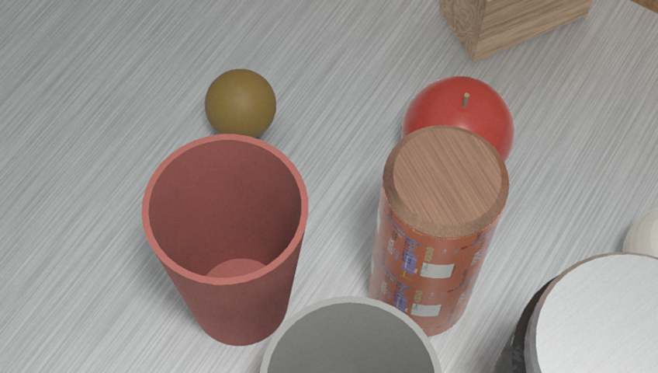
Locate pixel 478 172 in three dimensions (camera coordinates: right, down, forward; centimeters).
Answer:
(6.2, -0.6, 44.0)

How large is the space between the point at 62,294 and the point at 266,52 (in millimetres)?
185

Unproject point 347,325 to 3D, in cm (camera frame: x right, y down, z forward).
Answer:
(0.8, 6.3, 47.9)

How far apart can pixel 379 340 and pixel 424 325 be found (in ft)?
0.163

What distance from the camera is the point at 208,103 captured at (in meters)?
0.575

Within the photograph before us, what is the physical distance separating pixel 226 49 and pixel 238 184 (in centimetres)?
15.1

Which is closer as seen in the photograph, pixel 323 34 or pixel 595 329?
pixel 595 329

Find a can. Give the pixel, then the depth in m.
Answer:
(436,223), 0.429 m

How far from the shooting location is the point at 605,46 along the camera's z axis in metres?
0.631

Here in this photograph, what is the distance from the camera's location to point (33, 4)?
0.638 metres

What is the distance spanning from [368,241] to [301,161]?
0.201 ft

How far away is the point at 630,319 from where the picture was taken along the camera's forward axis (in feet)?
1.286

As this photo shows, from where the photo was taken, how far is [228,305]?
0.469m

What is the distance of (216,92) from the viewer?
1.871 feet

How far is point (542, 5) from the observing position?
602 mm

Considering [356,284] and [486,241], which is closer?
[486,241]

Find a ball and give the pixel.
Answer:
(240, 103)

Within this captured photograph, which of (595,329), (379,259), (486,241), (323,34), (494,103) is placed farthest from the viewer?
(323,34)

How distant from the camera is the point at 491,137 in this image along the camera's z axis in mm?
545
